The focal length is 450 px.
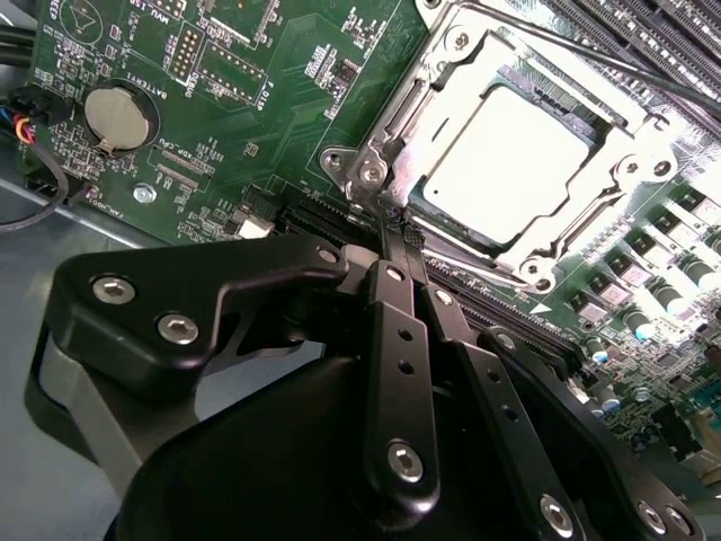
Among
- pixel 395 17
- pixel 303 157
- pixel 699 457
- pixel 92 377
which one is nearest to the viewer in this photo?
pixel 92 377

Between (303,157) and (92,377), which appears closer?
(92,377)

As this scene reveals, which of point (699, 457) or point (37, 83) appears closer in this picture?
point (37, 83)

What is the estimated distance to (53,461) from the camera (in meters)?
0.24

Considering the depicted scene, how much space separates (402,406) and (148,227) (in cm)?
13.4

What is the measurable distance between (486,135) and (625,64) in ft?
0.14

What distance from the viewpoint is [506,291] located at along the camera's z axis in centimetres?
17.7

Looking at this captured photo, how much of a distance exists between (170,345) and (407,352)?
0.04 metres

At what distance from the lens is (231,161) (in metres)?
0.15

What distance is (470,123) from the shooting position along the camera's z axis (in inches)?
5.31

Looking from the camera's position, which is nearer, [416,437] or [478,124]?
[416,437]

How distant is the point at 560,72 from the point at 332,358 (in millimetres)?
108

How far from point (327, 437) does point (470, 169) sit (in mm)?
101

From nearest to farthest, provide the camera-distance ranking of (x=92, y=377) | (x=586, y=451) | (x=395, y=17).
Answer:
(x=92, y=377)
(x=586, y=451)
(x=395, y=17)

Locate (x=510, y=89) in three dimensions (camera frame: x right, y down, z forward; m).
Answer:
(0.044, -0.052, 0.130)

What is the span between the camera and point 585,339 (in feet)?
0.62

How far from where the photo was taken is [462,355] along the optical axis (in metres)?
0.10

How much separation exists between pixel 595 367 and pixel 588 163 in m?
0.10

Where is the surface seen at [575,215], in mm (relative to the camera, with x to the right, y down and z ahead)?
(75, -18, 153)

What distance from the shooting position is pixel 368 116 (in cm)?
14.2

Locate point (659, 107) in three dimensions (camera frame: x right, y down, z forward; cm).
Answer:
(9.3, -5.0, 13.7)

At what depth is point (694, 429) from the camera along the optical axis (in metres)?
0.20

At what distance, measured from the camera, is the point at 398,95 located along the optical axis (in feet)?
0.44
